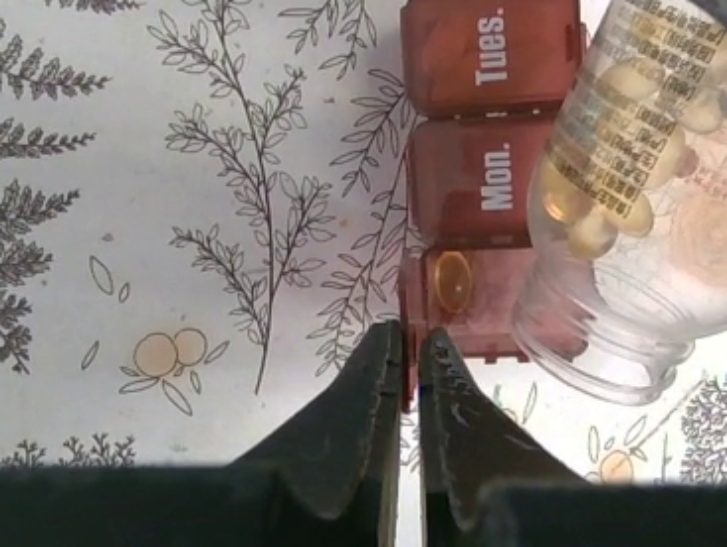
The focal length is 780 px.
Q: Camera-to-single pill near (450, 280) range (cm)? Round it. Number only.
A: 17
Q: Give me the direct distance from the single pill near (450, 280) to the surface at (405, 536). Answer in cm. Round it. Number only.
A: 8
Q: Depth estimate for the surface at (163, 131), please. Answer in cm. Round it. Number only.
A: 18
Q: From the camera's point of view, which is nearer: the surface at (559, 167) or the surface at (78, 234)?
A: surface at (559, 167)
